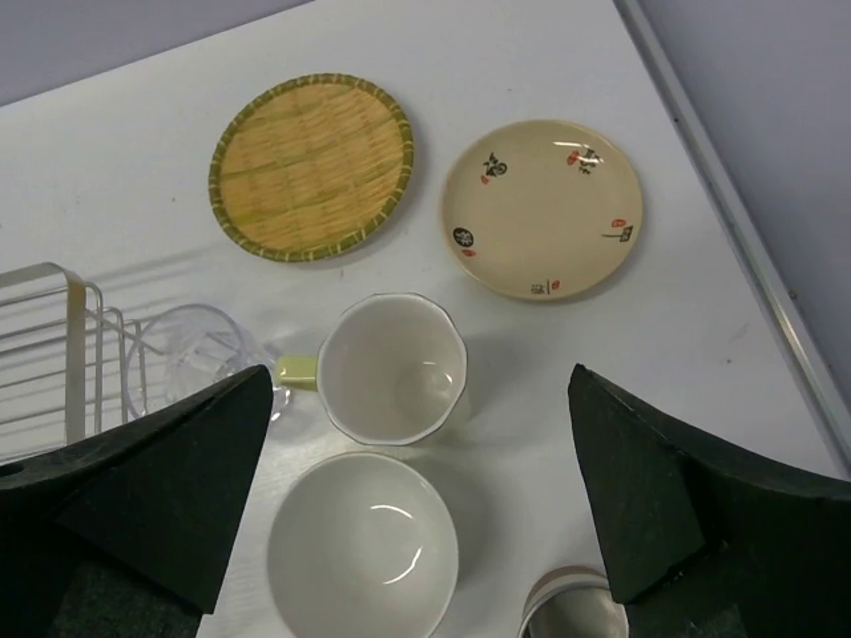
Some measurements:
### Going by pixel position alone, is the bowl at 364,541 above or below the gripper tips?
In the picture, the bowl at 364,541 is below the gripper tips.

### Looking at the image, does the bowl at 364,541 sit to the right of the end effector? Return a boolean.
False

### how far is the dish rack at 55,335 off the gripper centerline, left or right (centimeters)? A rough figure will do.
Roughly 33 centimeters left for the dish rack at 55,335.

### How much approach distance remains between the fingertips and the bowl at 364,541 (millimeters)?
30 millimeters in the pointing direction.

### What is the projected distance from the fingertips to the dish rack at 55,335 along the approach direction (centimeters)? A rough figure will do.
Approximately 19 centimeters.

